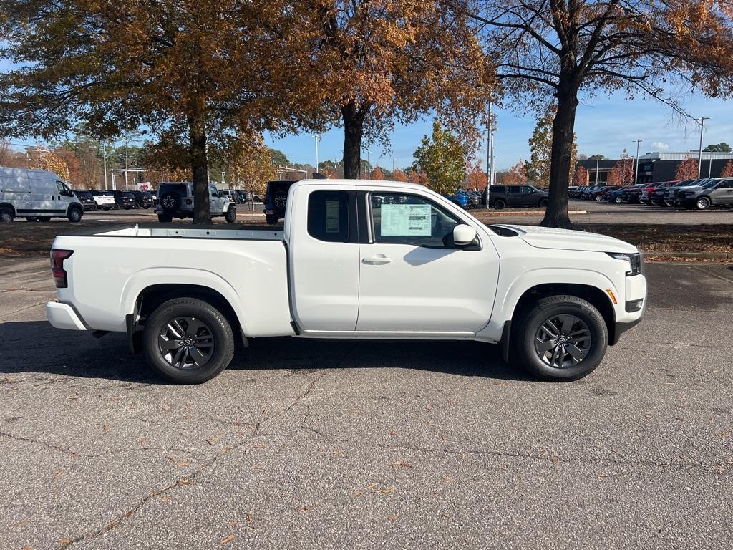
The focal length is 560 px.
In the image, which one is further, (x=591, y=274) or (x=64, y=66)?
(x=64, y=66)

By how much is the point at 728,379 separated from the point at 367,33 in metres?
9.70

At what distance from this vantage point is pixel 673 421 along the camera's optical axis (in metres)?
4.20

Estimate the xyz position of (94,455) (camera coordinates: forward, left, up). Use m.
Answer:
(3.68, 1.80, -1.19)

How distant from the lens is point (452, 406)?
4.51 meters

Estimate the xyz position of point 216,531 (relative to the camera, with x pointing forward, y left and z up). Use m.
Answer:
(2.87, 0.77, -1.32)

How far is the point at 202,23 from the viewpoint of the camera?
12492 millimetres

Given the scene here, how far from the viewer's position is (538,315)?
4961 millimetres

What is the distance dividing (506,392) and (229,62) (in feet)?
36.0

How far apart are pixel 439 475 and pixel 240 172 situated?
1531 inches

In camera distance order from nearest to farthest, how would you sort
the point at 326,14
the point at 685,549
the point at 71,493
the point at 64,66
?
the point at 685,549 → the point at 71,493 → the point at 326,14 → the point at 64,66

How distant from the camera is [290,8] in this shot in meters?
12.4

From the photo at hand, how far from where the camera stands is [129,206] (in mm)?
50406

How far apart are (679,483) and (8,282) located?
37.5 feet

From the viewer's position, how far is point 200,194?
20250 millimetres

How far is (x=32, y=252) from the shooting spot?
48.9 ft

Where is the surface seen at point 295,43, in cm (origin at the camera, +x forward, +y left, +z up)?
(1193, 152, 495)

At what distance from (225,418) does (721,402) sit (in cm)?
399

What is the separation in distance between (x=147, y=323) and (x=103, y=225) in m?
1.72

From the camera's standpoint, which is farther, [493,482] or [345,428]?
[345,428]

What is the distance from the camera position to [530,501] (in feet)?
10.3

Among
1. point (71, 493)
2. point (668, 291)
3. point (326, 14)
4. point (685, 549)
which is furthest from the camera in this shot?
point (326, 14)

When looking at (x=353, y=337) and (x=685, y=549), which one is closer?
(x=685, y=549)
